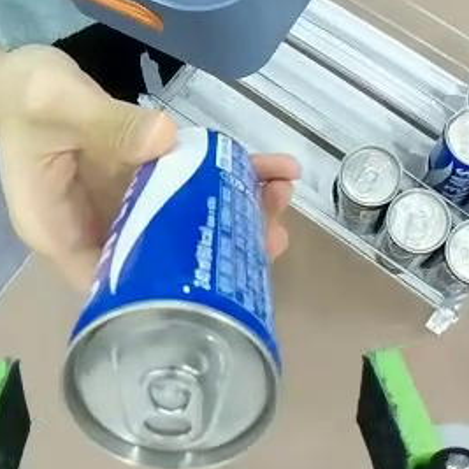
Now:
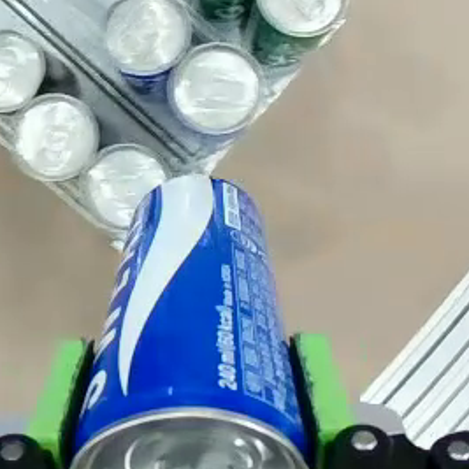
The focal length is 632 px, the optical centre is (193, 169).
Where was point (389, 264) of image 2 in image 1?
out of view
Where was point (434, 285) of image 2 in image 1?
out of view
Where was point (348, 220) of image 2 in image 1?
out of view
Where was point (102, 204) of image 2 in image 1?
[460, 265]
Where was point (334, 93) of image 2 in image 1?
out of view
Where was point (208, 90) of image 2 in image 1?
out of view
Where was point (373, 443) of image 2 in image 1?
on the gripper
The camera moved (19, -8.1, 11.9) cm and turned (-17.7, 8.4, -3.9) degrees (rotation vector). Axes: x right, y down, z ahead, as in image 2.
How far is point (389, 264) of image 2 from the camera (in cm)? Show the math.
In image 1: out of view, so can't triangulate
Depth ~ 49.0 cm
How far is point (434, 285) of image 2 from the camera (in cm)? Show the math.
In image 1: out of view, so can't triangulate
Depth ~ 48.9 cm
